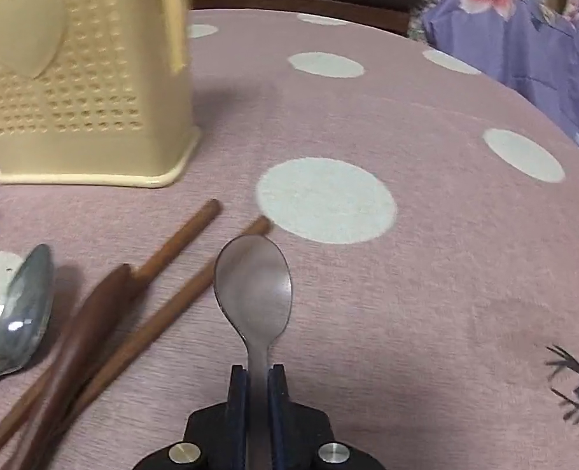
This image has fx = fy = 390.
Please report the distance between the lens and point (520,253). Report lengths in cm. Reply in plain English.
Point (520,253) is at a depth of 18.4cm.
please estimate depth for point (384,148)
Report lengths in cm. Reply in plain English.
Looking through the camera, point (384,148) is about 24.1cm away.
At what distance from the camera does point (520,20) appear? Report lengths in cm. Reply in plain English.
Point (520,20) sits 53.3cm from the camera.
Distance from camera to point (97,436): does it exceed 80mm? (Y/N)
Y
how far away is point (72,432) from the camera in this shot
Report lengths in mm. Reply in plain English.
The estimated depth of point (72,432) from the camera is 106mm.
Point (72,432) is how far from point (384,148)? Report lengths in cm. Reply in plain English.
In the real scene, point (384,148) and point (72,432) are separated by 22.7cm, point to point.
